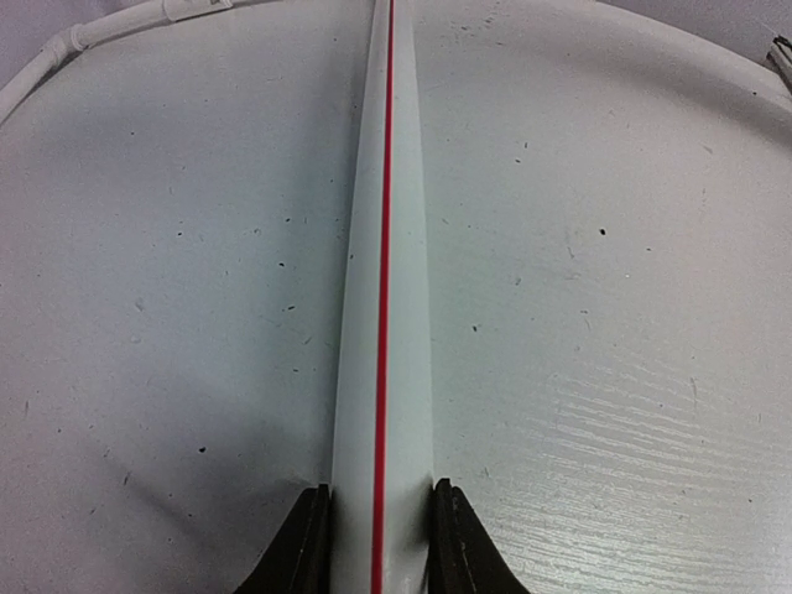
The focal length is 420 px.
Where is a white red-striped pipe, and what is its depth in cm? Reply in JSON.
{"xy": [384, 460], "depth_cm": 9.2}
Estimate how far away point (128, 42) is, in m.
0.283
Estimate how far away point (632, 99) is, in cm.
19.5
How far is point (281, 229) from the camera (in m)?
0.151
